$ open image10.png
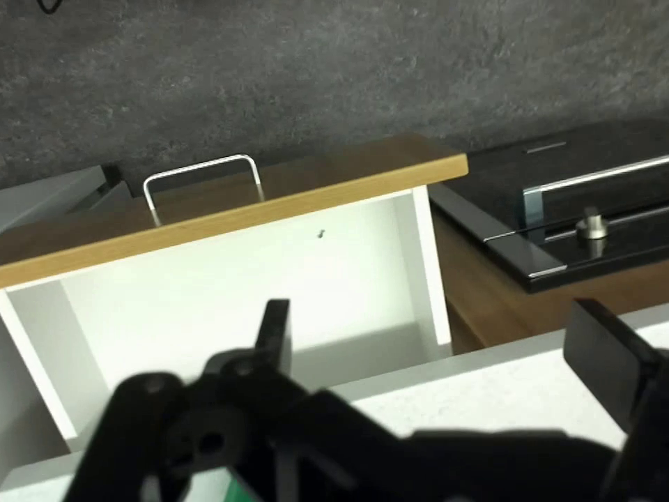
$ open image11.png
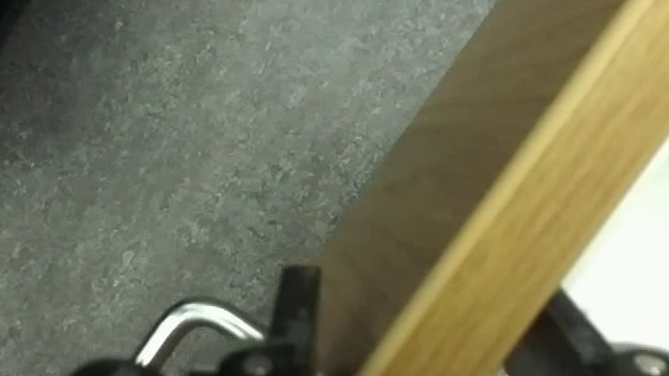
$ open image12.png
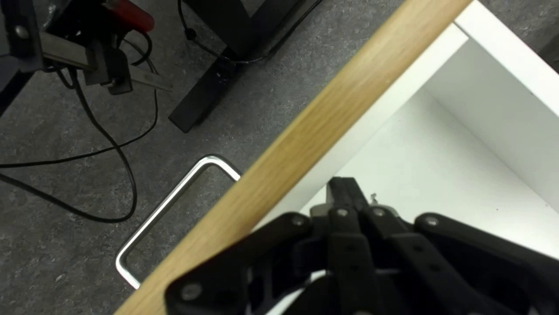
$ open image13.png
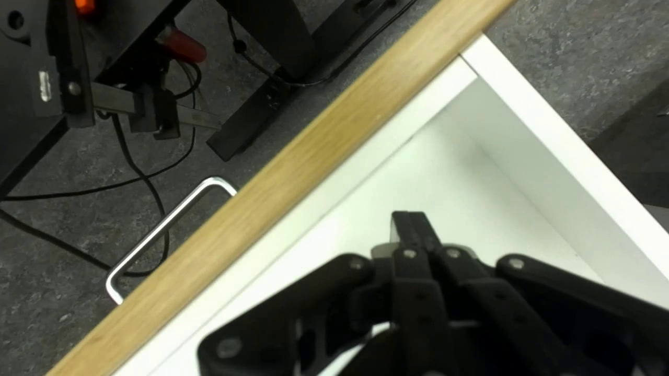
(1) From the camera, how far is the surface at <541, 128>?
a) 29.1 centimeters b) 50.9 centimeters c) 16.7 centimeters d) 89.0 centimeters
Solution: c
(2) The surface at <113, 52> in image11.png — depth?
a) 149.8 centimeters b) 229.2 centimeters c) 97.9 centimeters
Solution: c
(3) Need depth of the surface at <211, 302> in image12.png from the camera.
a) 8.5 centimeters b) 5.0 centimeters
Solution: a
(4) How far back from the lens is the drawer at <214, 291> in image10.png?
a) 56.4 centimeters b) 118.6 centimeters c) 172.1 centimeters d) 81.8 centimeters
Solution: a
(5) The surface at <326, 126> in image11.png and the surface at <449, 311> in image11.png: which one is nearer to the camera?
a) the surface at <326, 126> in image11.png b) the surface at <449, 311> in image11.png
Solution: b
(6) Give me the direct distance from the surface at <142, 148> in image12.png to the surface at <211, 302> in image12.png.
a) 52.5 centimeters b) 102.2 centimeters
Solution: b
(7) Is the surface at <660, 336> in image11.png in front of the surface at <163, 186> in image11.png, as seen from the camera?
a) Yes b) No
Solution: a
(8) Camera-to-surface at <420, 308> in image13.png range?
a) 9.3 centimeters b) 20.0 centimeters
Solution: a
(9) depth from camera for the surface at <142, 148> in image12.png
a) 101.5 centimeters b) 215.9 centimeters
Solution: a
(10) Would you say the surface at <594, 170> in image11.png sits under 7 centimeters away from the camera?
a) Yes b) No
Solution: b
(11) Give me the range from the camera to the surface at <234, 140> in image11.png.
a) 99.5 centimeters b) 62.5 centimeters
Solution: a
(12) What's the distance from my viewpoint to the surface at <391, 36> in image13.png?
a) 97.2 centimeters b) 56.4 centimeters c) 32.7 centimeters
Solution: a
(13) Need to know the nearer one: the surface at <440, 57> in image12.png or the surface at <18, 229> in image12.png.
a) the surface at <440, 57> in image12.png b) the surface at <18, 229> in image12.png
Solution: a
